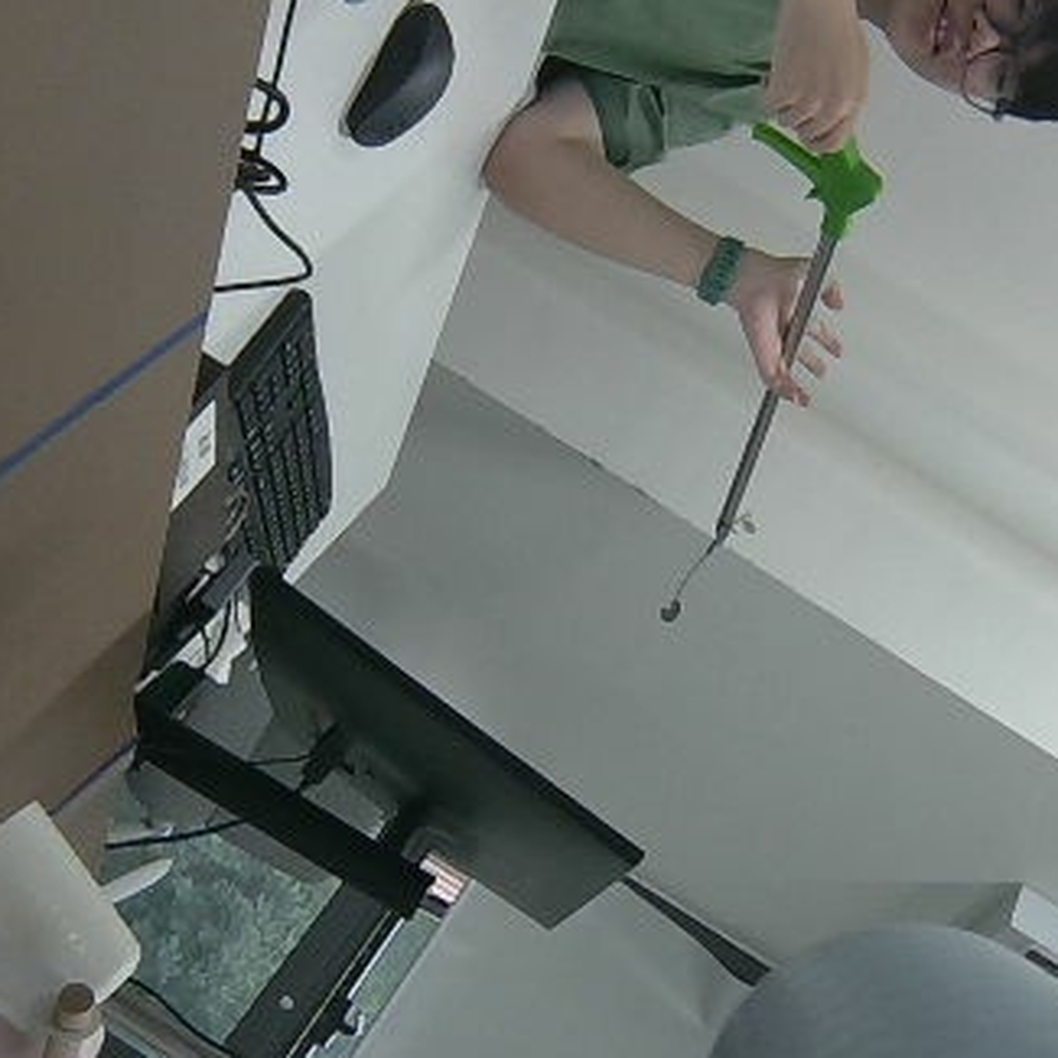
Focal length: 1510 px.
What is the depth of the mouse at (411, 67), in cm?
102.7
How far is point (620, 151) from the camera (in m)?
1.456
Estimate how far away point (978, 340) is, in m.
2.769
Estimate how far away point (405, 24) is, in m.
1.041
